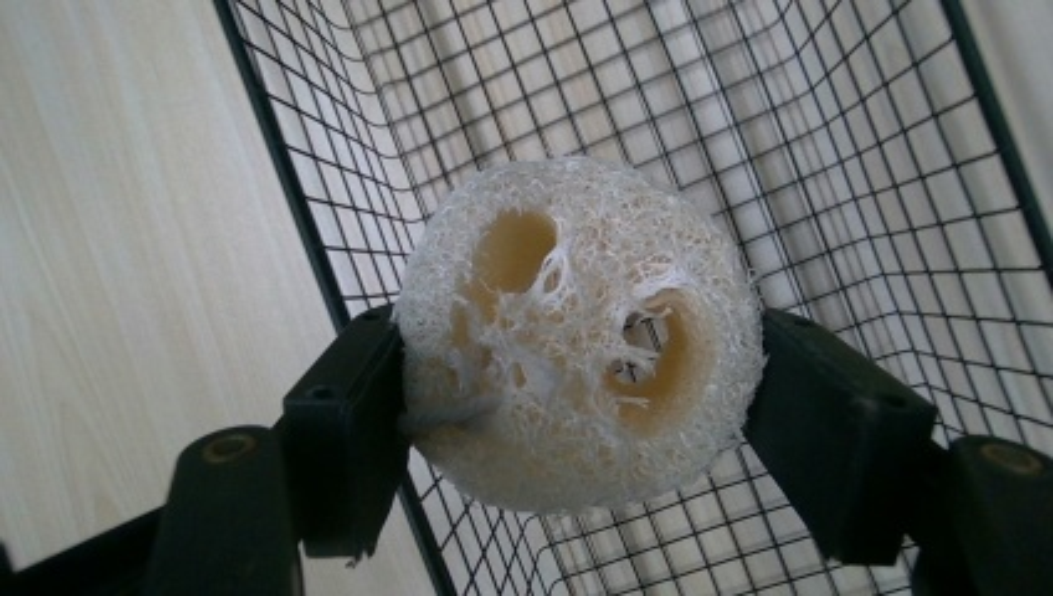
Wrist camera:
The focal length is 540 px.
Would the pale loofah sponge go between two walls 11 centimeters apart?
Yep.
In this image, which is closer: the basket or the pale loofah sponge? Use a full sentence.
For the basket versus the pale loofah sponge, closer to the camera is the pale loofah sponge.
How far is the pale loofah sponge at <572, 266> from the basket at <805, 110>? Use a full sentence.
The actual distance between the pale loofah sponge at <572, 266> and the basket at <805, 110> is close to 15.1 centimeters.
